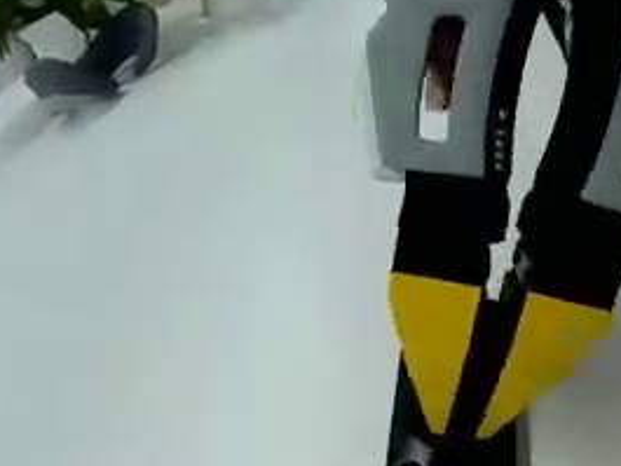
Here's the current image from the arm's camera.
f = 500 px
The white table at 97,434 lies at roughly 18.4 cm from the camera.
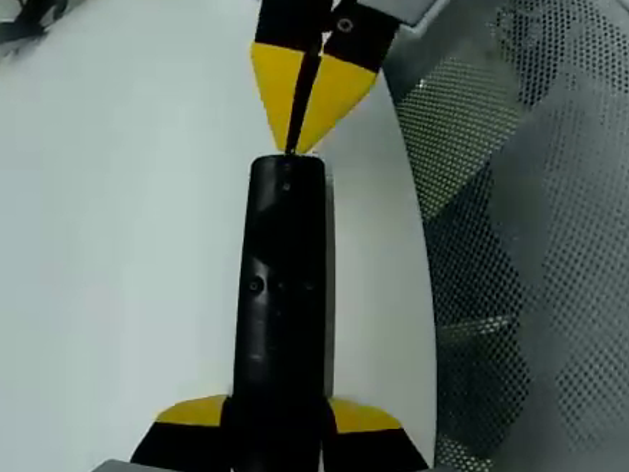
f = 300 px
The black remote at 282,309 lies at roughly 12.0 cm from the camera.
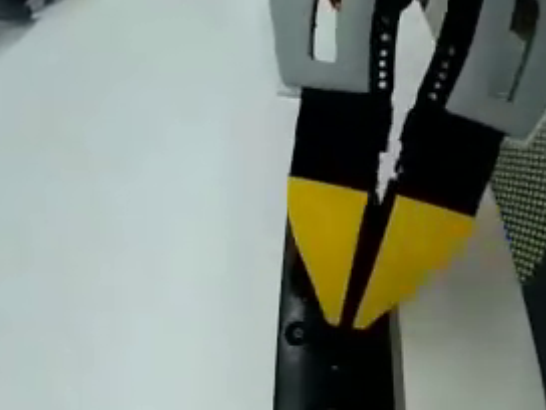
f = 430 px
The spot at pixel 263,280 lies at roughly 17.3 cm from the camera.
